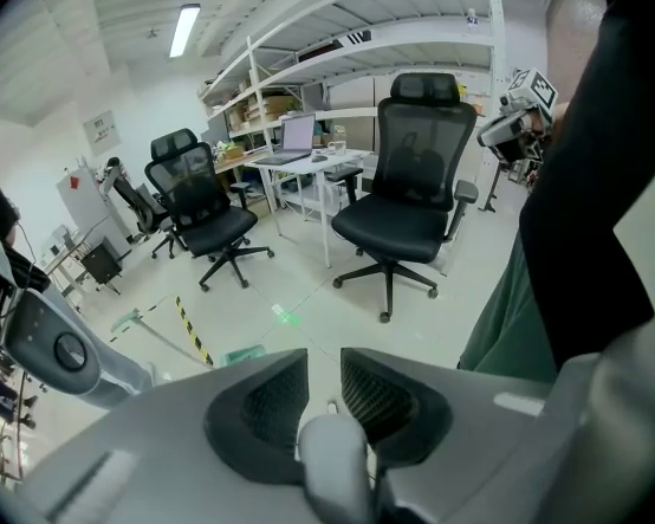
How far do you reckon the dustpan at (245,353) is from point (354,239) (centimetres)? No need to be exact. roughly 83 centimetres
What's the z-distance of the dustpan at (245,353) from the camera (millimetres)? roughly 859 millimetres
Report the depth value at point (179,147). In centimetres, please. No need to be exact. roughly 91 centimetres
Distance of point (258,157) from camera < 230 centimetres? yes
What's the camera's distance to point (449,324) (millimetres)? roughly 922 millimetres
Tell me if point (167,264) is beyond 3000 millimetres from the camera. no
